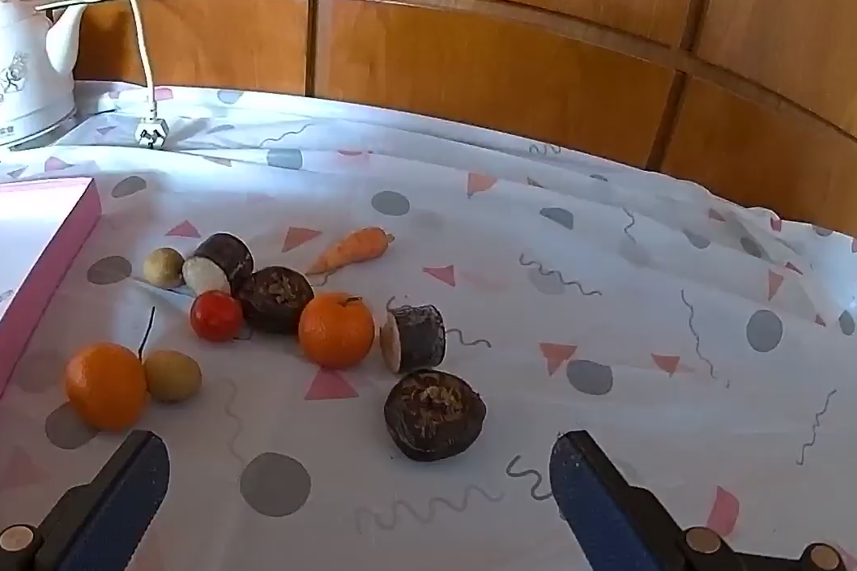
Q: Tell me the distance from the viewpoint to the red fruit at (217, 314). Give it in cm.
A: 25.3
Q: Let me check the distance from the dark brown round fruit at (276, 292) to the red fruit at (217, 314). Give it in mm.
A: 35
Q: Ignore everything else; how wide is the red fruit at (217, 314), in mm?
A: 28
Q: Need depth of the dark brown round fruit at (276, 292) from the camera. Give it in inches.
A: 10.6
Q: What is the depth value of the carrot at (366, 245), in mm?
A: 331
